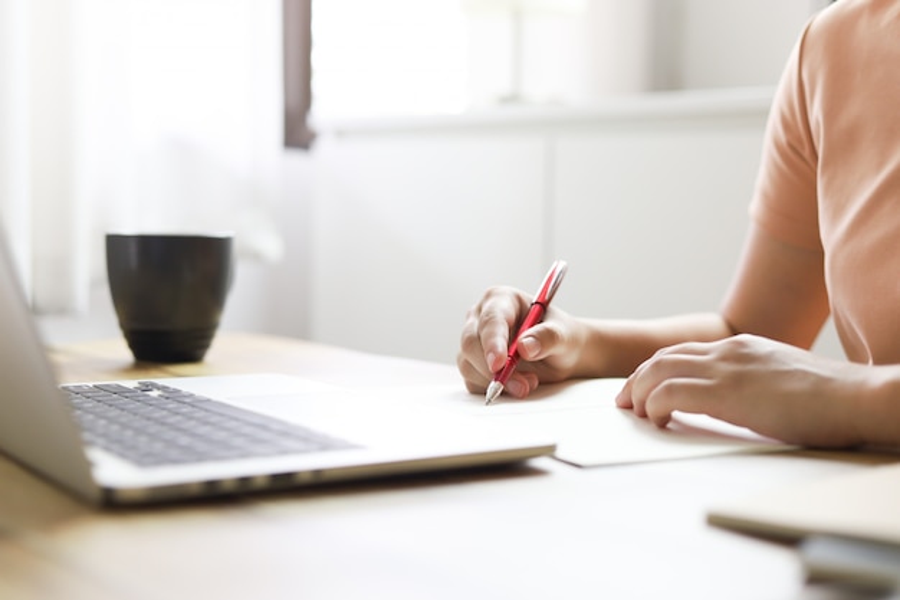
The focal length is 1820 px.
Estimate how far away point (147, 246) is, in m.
1.473
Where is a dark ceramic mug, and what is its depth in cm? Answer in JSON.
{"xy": [168, 291], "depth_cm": 148.6}
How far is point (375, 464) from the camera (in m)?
1.008
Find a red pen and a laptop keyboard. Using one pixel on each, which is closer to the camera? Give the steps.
Red pen: pixel (526, 325), depth ≈ 141.1 cm
Laptop keyboard: pixel (183, 425), depth ≈ 107.3 cm
Compare the depths: 107.3 < 141.1
Closer: laptop keyboard
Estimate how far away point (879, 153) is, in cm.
153.2
